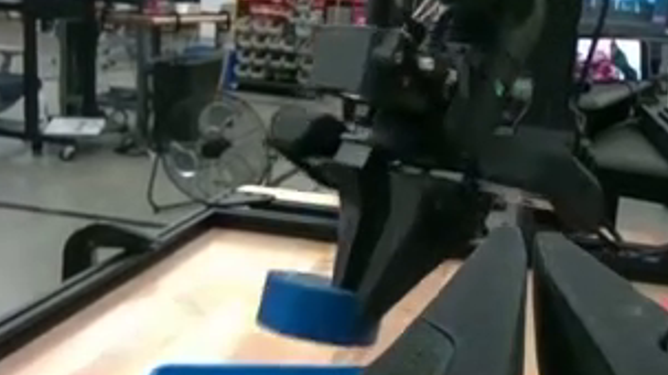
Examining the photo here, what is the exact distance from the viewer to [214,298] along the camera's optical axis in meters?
0.532

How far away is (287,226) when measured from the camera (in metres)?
0.640

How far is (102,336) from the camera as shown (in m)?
0.487

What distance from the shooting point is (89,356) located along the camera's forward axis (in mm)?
469

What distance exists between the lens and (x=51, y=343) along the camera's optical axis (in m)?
0.483

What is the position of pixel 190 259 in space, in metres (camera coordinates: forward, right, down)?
(0.592, -0.108, 0.055)

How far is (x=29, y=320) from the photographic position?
48.5 centimetres

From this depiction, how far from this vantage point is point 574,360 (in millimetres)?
78

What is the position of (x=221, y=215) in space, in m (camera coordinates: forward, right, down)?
(0.649, -0.094, 0.022)

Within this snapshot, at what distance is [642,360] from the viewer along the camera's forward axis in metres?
0.064

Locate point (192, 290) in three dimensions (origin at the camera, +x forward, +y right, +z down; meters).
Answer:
(0.546, -0.098, 0.072)

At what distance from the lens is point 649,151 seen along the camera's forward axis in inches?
30.16
